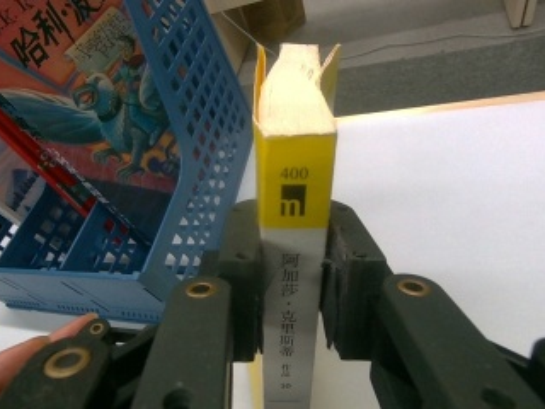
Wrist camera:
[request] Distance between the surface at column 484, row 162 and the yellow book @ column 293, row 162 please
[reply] Around 12.4 inches.
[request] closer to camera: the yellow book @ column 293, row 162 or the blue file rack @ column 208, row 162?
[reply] the yellow book
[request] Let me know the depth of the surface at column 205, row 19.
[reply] It's about 13.6 inches away.
